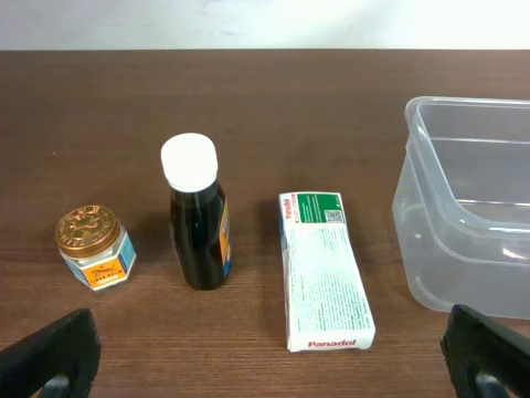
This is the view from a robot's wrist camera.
If I crop the image to keep only what lies left of the gripper, will the white cap located at x=189, y=155 still be in the crop? Format: JSON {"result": "yes"}
Suppose the container located at x=510, y=198 and a cup placed at the exact middle of the image trade positions. Which way does the container located at x=510, y=198 travel, left or right? Format: JSON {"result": "left"}
